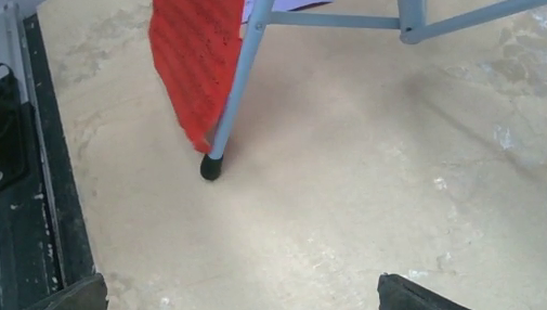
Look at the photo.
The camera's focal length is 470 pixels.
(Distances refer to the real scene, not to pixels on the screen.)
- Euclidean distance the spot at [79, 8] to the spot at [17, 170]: 298 mm
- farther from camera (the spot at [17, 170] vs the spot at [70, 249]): The spot at [17, 170]
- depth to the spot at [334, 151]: 418 mm
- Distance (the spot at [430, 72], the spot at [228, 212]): 222 mm
